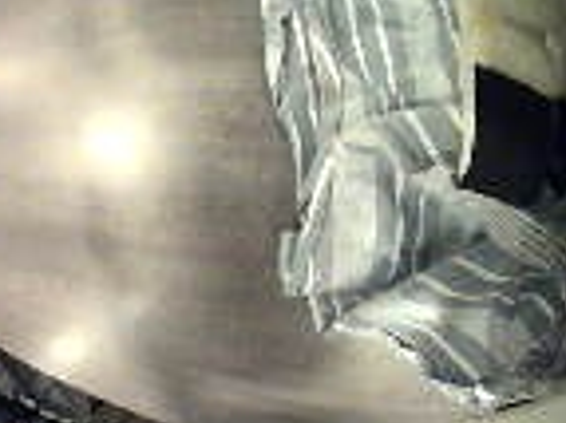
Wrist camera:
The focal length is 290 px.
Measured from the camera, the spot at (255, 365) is 8.8 in away.
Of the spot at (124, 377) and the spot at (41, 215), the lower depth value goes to the spot at (41, 215).
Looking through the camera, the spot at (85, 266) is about 7.6 in away.
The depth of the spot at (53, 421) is 35.8 in.
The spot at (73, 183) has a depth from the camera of 6.6 in.
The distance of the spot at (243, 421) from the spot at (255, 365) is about 3.3 in.
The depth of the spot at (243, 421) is 9.9 in.
